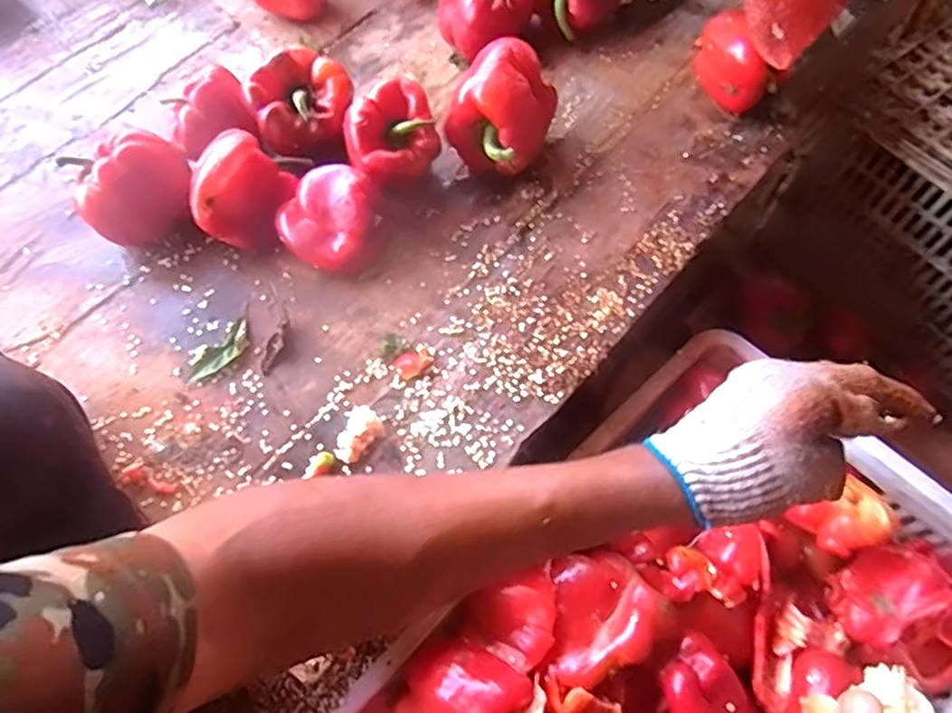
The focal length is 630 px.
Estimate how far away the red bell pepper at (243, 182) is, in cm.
57.3
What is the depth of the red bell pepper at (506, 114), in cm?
59.2
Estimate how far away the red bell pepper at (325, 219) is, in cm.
55.9
